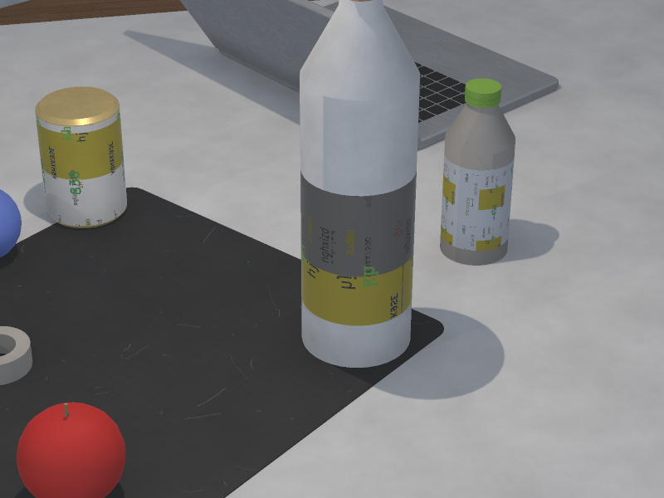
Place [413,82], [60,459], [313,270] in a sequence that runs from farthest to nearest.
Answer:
[313,270] → [413,82] → [60,459]

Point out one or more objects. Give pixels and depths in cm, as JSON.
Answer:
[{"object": "can", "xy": [81, 156], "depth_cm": 132.8}]

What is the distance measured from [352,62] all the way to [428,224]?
0.340 m

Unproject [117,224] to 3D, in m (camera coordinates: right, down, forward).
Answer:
(-0.195, -0.022, 1.377)

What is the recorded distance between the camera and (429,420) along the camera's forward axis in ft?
3.725

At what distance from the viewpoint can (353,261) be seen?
44.82 inches

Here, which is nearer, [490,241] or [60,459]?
[60,459]

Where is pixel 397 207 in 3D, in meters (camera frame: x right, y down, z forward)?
(0.049, -0.031, 1.127)

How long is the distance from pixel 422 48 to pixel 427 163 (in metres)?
0.246

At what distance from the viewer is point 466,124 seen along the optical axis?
4.158ft

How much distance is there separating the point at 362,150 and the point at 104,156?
33.5cm

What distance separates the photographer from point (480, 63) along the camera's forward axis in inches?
65.01

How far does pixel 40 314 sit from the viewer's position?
49.32 inches

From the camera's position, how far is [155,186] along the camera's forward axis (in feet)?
4.724

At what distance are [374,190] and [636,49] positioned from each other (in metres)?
0.706

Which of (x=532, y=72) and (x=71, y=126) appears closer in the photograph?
(x=71, y=126)

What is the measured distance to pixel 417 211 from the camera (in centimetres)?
140.1

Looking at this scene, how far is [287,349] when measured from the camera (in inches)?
47.70
